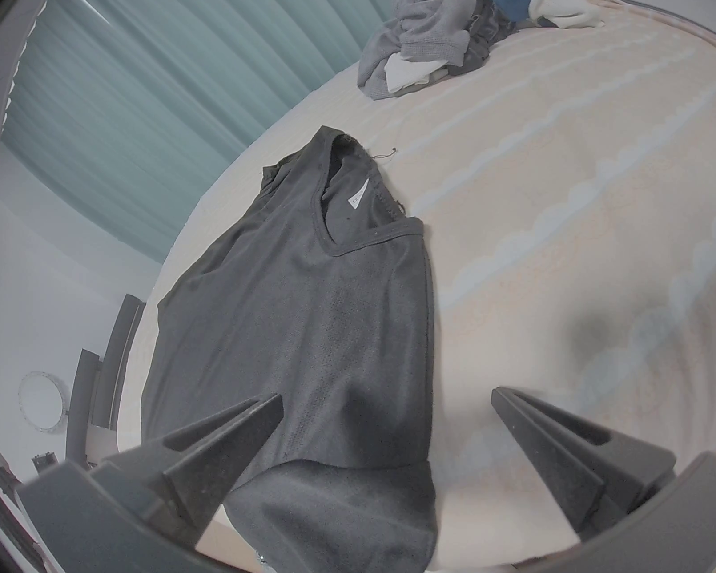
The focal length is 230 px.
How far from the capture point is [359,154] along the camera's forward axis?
0.236m

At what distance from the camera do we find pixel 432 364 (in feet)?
0.342

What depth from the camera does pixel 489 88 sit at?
0.588 ft

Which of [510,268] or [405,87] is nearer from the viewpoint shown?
[510,268]

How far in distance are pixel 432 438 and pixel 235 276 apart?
0.274 meters

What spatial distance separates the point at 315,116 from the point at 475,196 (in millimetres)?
577

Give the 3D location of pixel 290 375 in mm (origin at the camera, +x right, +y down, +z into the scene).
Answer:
(-48, 61, 153)

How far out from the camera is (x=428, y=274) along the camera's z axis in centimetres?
12.7

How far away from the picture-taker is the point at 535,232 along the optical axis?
0.336 ft

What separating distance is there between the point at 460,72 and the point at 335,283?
338mm

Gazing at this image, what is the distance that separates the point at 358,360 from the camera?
127 mm

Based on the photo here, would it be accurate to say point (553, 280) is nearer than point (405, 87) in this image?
Yes

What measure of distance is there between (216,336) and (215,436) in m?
0.227

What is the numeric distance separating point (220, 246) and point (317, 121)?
358mm

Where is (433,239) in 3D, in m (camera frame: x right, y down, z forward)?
(0.049, -0.030, 0.141)

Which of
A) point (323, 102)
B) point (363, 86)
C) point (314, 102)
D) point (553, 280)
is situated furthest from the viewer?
point (314, 102)

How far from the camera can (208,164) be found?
4.548 feet

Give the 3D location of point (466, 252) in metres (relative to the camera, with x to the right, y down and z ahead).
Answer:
(0.063, -0.020, 0.124)

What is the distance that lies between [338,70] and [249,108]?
1.966 feet

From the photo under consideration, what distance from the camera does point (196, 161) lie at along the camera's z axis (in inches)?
53.11

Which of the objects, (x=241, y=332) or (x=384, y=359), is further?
(x=241, y=332)

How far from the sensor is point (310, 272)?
0.192m

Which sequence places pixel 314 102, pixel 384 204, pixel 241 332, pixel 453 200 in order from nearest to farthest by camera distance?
pixel 453 200 < pixel 384 204 < pixel 241 332 < pixel 314 102
